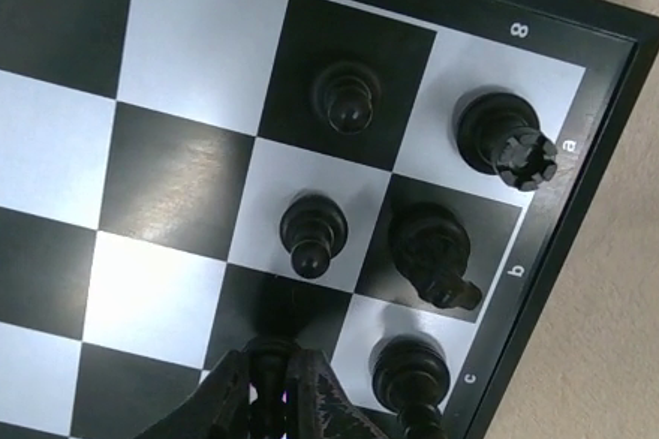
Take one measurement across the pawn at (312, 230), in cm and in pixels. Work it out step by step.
True size: about 1.7 cm
Edges: (290, 261), (334, 202)
Size in the image = sqrt((334 - 290)^2 + (261 - 202)^2) = 74 px
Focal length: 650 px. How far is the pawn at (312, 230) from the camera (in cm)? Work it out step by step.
Distance = focal length * true size / size in the image = 650 * 1.7 / 74 = 14.9 cm
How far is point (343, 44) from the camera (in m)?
0.135
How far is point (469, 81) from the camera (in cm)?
13.7
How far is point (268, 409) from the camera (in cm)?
13.5
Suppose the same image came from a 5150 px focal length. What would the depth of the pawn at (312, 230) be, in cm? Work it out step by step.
Distance = focal length * true size / size in the image = 5150 * 1.7 / 74 = 118.3 cm
